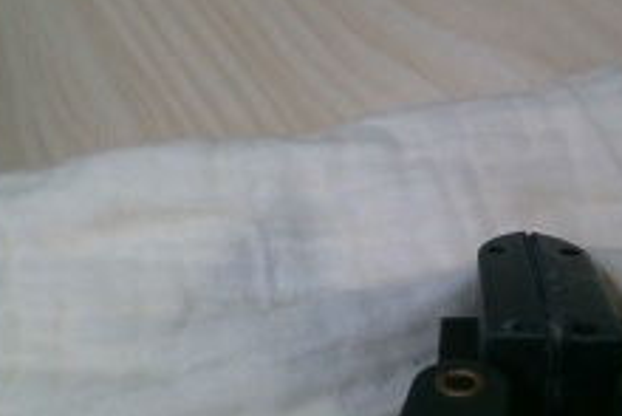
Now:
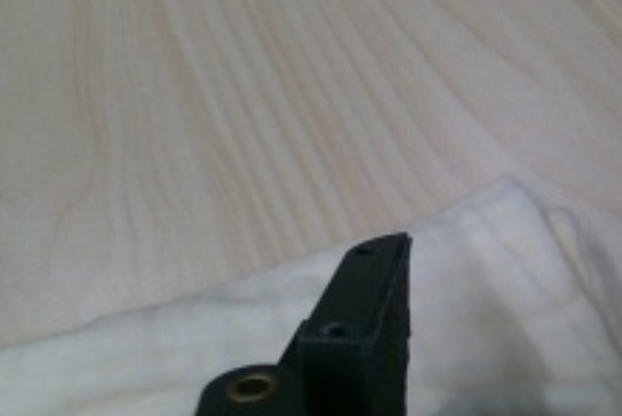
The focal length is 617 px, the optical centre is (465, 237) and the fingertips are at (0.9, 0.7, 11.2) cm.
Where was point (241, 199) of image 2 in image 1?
[157, 105]
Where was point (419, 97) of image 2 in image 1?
out of view
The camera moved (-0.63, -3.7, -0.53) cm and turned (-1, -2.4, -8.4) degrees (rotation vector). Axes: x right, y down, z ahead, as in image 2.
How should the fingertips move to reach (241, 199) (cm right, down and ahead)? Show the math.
Same point in image 1: (157, 105)
Lens distortion: small
Without the rotation = (157, 105) rotated by (1, 2.4, 8.4) degrees = (210, 55)
Shift in y = 55 - 199 = -144 px
Pixels from centre = 55 - 237 = -182 px
Depth = (focal length * move down - pixels from centre * move ahead) / shift = (617 * (-3.7) - (-182) * (-0.53)) / (-144) = (-2282.9 - 96.46) / (-144) = -2379.36 / (-144) = 16.5 cm
Right of the camera = (x - centre x) * depth / focal length = (241 - 465) * 16.5 / 617 = -6.0 cm
Down from the camera = (y - centre y) * depth / focal length = (199 - 237) * 16.5 / 617 = -1.0 cm
Offset = (right, down, depth) - fingertips = (-6.0, -1.0, 16.5) - (0.9, 0.7, 11.2) = (-6.9, -1.7, 5.3) cm
Is that point where the fingertips would close? no
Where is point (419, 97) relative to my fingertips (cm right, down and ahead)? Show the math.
Same point in image 1: out of view, so can't triangulate
Estimated depth ≈ 17.5 cm
Right of the camera = (x - centre x) * depth / focal length = (419 - 465) * 17.5 / 617 = -1.3 cm
Down from the camera = (y - centre y) * depth / focal length = (97 - 237) * 17.5 / 617 = -4.0 cm
Offset = (right, down, depth) - fingertips = (-1.3, -4.0, 17.5) - (0.9, 0.7, 11.2) = (-2.2, -4.7, 6.3) cm
Is that point where the fingertips would close? no
